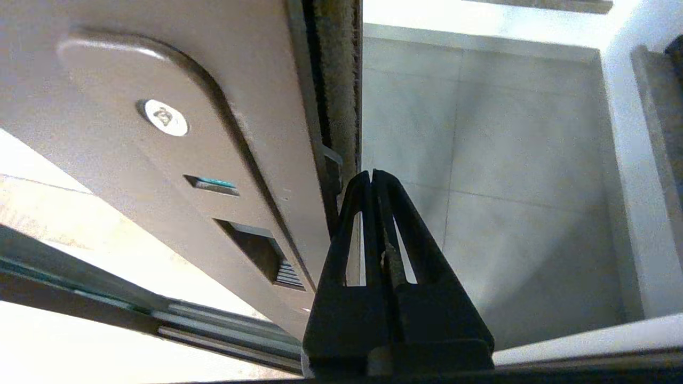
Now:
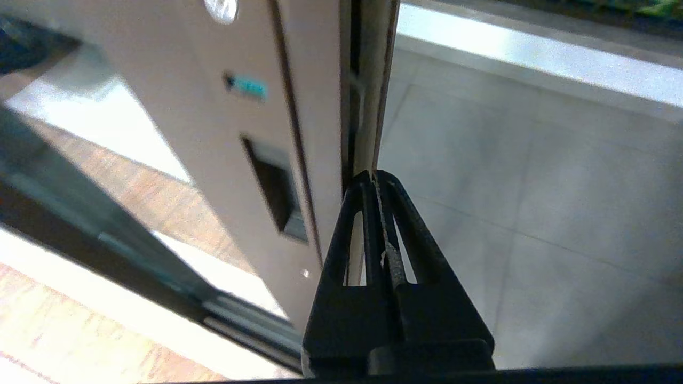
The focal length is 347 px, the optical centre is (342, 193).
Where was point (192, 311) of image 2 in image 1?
[145, 319]
